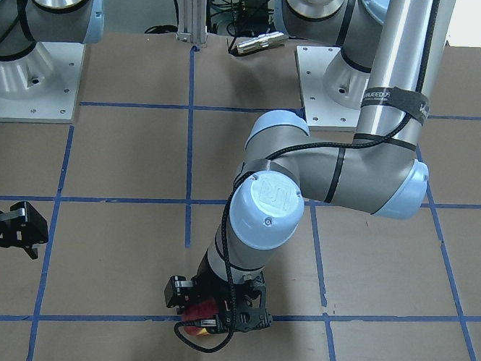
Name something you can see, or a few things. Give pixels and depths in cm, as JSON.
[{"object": "black power adapter", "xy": [252, 7], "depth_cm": 223.3}, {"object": "silver cylindrical connector", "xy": [269, 40], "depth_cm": 118.1}]
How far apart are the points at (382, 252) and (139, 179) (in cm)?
48.5
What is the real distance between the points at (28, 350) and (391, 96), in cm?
65.3
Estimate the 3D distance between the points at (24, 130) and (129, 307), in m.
0.46
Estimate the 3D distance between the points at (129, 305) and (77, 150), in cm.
36.3
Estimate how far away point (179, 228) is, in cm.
93.9
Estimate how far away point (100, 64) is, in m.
1.15
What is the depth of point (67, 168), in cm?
99.5
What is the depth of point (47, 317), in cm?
84.2
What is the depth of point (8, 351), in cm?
81.0
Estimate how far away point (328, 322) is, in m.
0.86
